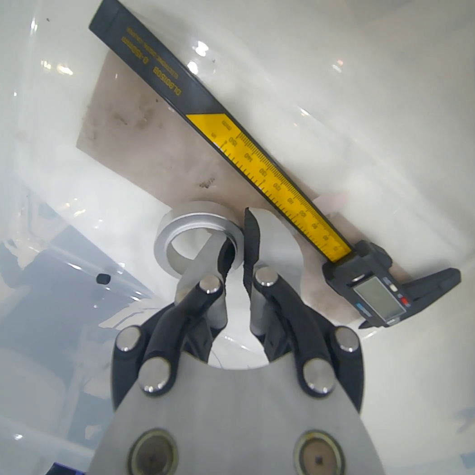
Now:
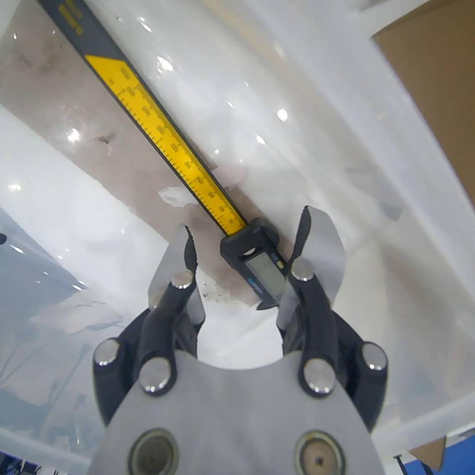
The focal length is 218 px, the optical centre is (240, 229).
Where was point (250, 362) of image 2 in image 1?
hidden
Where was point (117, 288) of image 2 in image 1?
hidden
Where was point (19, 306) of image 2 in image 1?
hidden
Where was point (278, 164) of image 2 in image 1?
[384, 185]
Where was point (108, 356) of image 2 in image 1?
on the gripper
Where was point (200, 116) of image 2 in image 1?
[301, 149]
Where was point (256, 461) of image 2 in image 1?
on the gripper
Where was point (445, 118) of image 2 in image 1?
out of view
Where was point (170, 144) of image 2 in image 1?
[272, 184]
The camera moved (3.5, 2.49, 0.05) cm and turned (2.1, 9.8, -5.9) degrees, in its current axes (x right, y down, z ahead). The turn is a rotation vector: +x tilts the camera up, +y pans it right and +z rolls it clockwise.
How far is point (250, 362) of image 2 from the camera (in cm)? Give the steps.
Same point in image 1: hidden, so can't triangulate
Depth ≈ 21.5 cm
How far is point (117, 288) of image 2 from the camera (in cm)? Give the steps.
Same point in image 1: hidden, so can't triangulate
Depth ≈ 16.3 cm
